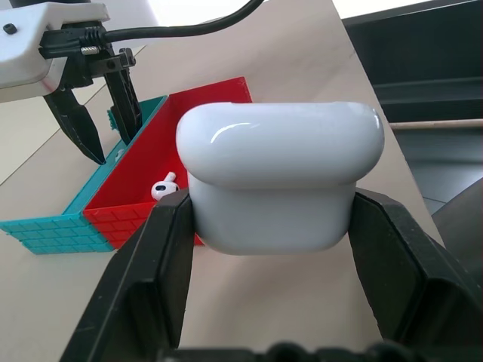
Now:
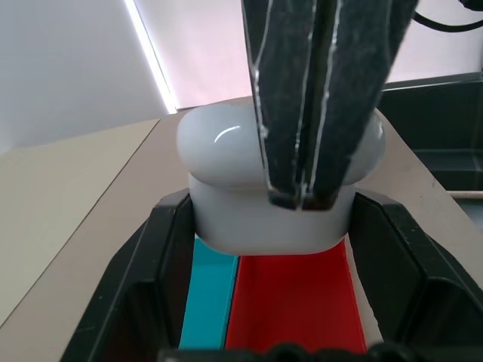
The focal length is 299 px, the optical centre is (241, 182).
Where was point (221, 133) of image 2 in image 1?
moved
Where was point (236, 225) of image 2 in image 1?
moved
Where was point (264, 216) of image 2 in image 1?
moved
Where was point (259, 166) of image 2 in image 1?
moved
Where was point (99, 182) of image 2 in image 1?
[84, 94]
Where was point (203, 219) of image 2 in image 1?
on the gripper
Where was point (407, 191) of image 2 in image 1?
[328, 62]
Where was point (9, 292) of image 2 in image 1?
[6, 166]
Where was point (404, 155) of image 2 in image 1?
[340, 37]
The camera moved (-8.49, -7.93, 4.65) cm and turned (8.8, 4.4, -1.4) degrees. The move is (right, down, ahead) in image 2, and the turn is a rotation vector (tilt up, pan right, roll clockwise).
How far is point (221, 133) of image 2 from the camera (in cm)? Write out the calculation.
Match in image 1: it moved, so can't triangulate
Depth ≈ 7.0 cm
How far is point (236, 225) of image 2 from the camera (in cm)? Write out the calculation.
Match in image 1: it moved, so can't triangulate
Depth ≈ 8.9 cm
